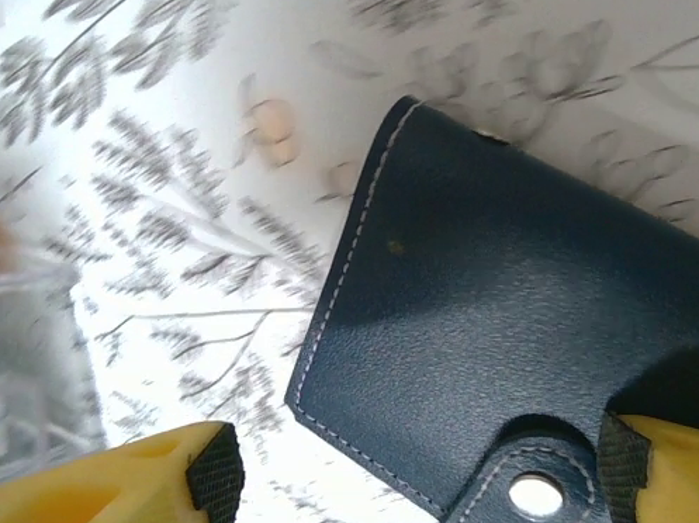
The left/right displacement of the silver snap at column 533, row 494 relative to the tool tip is 2.0 cm to the right.
